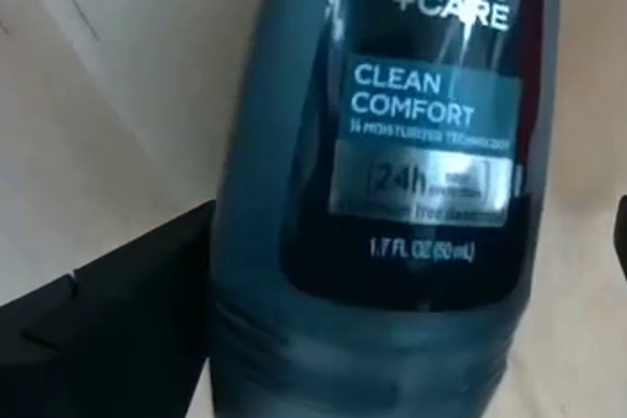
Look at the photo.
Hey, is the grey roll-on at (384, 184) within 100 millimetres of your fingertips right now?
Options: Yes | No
Yes
